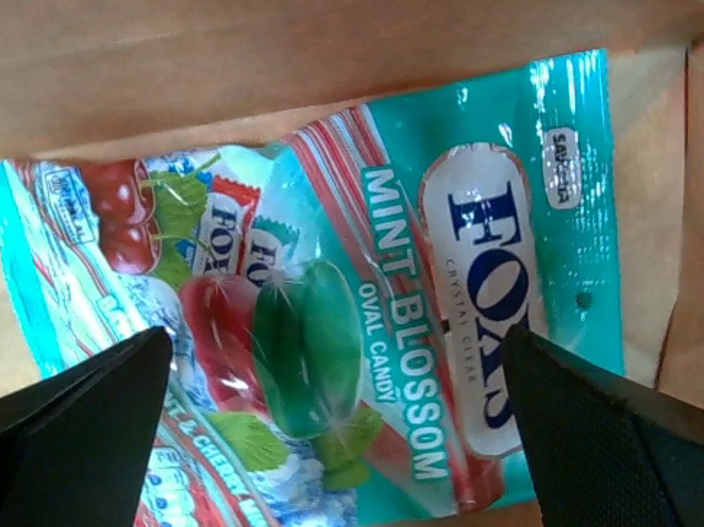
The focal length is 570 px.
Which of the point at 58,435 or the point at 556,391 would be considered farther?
the point at 556,391

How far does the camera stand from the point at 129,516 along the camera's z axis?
120 millimetres

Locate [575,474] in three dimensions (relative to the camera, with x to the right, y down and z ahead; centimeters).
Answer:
(4.1, 3.9, 10.5)

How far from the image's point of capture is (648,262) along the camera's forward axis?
0.598 ft

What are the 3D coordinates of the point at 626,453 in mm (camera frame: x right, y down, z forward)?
(41, 29, 87)

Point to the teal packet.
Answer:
(413,268)

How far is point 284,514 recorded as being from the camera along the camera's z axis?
17.7 centimetres

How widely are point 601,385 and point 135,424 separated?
9.5 cm

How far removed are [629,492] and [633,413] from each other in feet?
0.04

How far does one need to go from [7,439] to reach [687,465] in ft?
0.29

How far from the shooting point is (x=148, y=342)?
0.13m

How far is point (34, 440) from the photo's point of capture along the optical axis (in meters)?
0.08

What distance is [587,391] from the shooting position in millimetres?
100

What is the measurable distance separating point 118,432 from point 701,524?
0.329ft

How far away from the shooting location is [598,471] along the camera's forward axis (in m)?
0.10

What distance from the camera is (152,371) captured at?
13.6cm
